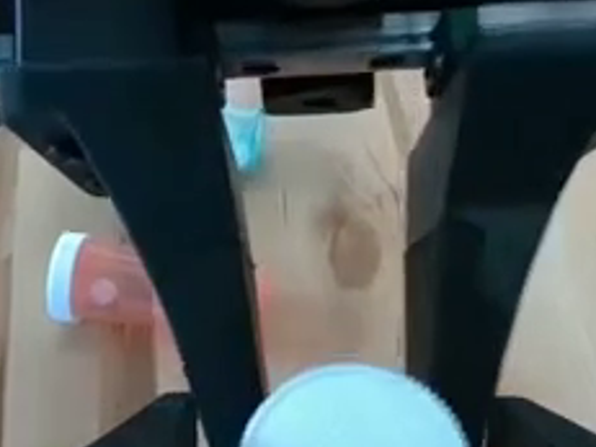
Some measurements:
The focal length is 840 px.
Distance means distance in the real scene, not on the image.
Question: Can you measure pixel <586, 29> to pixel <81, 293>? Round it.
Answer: 17 cm

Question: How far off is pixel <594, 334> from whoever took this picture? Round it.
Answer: 26 cm

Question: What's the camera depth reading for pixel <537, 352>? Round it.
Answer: 25 cm

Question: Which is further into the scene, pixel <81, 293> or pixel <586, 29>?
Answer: Pixel <81, 293>

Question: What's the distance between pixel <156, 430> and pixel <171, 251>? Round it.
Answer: 3 cm

